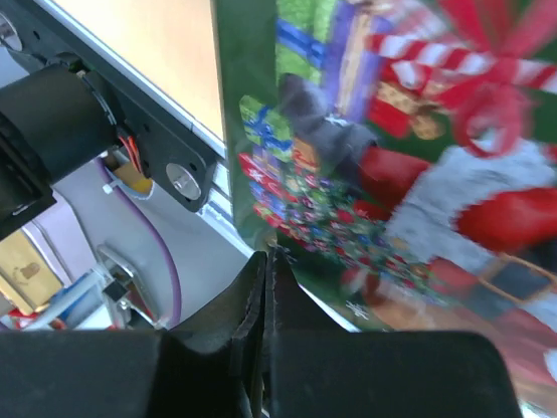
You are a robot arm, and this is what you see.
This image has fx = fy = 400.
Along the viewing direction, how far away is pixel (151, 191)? about 31.3 centimetres
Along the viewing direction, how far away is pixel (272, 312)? about 8.7 centimetres
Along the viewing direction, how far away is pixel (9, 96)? about 23.1 centimetres
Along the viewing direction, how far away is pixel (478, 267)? about 9.0 centimetres
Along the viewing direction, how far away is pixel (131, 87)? about 23.8 centimetres
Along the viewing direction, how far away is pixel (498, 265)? about 8.5 centimetres
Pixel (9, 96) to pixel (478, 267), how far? about 26.0 centimetres
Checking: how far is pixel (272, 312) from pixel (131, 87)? about 19.9 centimetres
